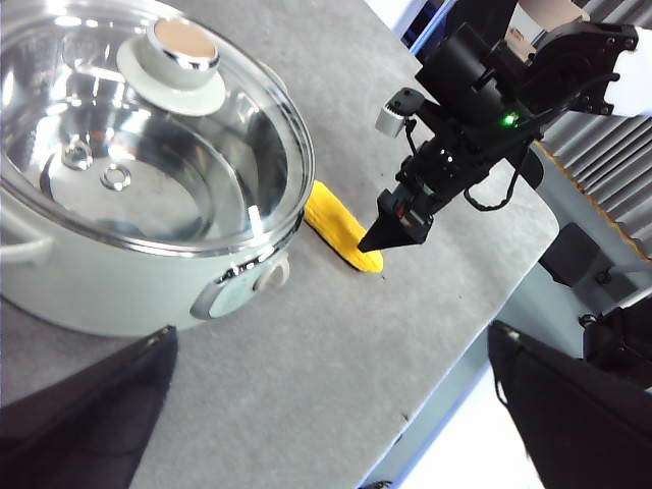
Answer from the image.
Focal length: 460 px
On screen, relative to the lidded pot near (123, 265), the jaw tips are lower.
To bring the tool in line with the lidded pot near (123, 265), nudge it left.
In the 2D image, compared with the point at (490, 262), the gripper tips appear lower.
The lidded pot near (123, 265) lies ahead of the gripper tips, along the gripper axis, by 5.3 inches.
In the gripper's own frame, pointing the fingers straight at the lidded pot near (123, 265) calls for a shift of 4.8 inches left and 1.3 inches down.
